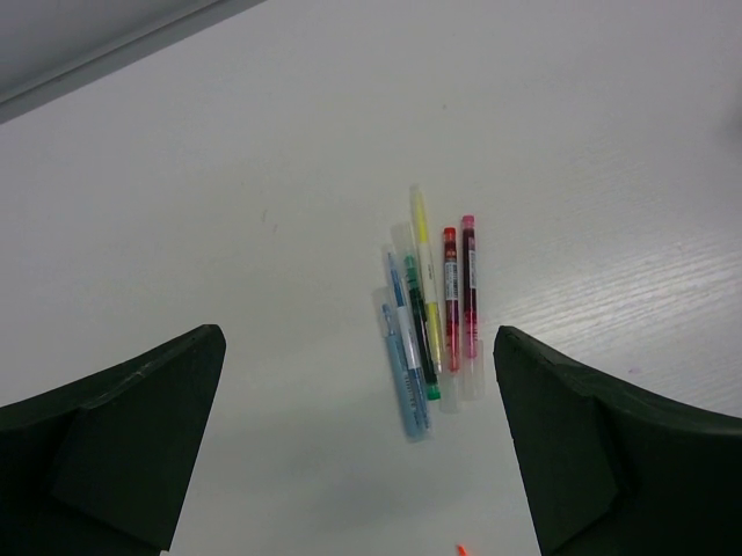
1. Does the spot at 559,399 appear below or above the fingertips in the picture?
The spot at 559,399 appears below the fingertips in the picture.
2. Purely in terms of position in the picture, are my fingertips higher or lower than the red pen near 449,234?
The fingertips are lower in the picture.
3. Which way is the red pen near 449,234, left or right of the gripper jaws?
Right, I think.
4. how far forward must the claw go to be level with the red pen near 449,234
Around 172 mm to go.
